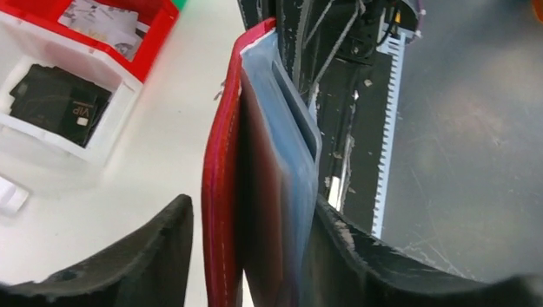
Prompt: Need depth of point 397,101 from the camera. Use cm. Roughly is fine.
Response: Around 58cm.

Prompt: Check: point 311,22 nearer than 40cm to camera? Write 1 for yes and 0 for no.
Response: 1

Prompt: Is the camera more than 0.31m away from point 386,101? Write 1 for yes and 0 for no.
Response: 1

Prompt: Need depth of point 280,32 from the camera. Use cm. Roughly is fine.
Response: Around 15cm.

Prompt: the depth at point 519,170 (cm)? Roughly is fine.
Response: Around 59cm.

